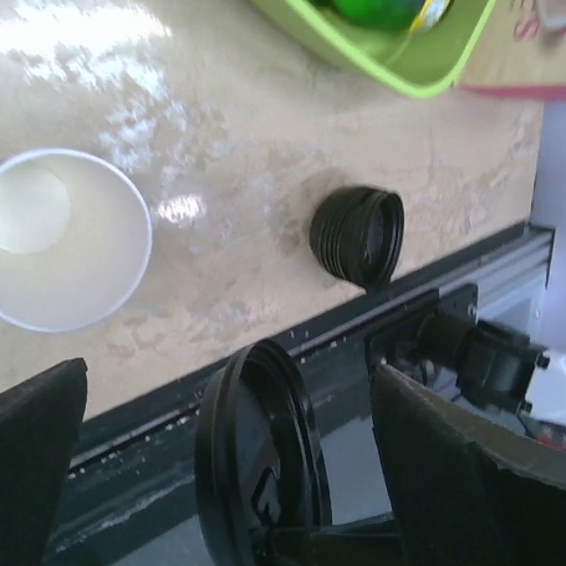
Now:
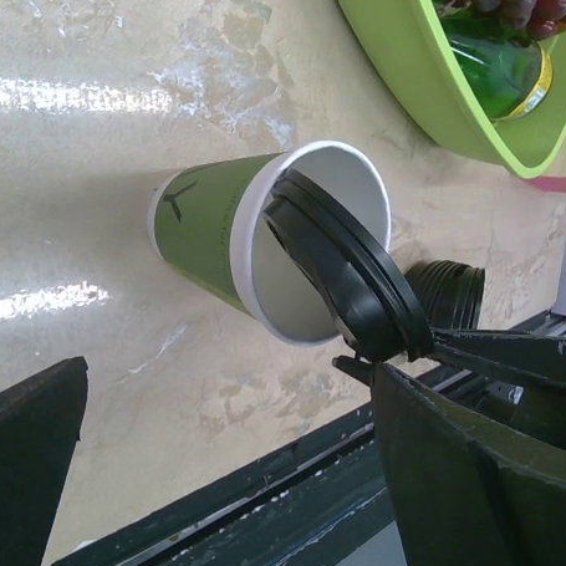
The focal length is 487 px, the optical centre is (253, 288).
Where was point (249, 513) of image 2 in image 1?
[174, 424]
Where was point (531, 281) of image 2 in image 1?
[493, 195]
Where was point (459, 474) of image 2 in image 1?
on the gripper
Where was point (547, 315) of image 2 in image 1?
[526, 227]
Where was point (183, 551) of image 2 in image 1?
[111, 455]
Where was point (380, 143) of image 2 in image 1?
[271, 76]
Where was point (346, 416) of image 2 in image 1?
[271, 338]
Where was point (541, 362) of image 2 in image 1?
moved
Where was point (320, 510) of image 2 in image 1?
hidden
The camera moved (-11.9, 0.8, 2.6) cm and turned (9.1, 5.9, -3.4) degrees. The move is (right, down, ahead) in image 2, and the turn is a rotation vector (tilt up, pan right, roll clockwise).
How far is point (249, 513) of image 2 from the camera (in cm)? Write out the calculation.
Match in image 1: (174, 424)
Lens distortion: small
Without the rotation = (174, 424) rotated by (-9.1, -5.9, 3.4) degrees = (104, 510)
Parallax in x = 104 - 249 = -145 px
Pixels from centre = 104 - 253 = -149 px
Depth = (focal length · move right - pixels from centre · move ahead) / parallax = (487 · (-11.9) - (-149) · 2.6) / (-145) = (-5795.3 - (-387.4)) / (-145) = -5407.9 / (-145) = 37.3 cm
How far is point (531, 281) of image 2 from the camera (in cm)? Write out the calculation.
Match in image 1: (493, 195)
Lens distortion: small
Without the rotation = (493, 195) rotated by (-9.1, -5.9, 3.4) degrees = (433, 288)
Parallax in x = 433 - 531 = -98 px
Pixels from centre = 433 - 253 = 180 px
Depth = (focal length · move right - pixels from centre · move ahead) / parallax = (487 · (-11.9) - 180 · 2.6) / (-98) = (-5795.3 - 468) / (-98) = -6263.3 / (-98) = 63.9 cm
